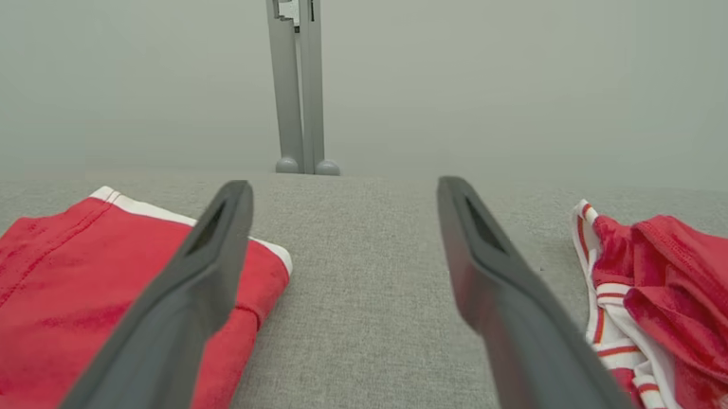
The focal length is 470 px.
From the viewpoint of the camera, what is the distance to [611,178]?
742 millimetres

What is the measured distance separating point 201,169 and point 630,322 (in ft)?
2.280

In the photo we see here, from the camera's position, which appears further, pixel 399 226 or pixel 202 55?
pixel 202 55

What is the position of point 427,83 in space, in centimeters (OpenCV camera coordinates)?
(9.5, -18.1, 68.8)

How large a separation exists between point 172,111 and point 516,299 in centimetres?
77.3

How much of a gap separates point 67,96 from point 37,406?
0.722 meters

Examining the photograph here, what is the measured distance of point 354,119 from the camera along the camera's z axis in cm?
72.7

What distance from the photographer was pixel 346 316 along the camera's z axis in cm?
28.9

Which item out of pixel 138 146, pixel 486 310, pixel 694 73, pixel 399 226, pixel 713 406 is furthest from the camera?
pixel 138 146

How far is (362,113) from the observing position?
720mm

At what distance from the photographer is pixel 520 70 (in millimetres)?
668

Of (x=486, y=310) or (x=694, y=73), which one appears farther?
(x=694, y=73)

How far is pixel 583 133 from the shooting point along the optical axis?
71.1 cm

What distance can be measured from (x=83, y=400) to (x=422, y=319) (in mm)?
244

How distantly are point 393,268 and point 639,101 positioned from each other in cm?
54.7

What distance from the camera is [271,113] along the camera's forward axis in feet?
2.422

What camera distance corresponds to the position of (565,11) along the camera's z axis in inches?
24.50

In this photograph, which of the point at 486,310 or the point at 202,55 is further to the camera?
the point at 202,55

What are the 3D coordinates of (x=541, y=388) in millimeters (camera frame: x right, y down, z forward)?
(24, 25, 67)

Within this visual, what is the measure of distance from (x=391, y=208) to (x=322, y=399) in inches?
7.41

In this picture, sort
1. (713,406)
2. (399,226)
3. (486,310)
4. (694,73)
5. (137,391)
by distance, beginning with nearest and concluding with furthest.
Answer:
(137,391) → (486,310) → (713,406) → (399,226) → (694,73)

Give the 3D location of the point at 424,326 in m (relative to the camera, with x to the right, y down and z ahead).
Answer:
(0.035, 0.071, 0.286)

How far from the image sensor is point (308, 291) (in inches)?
12.07
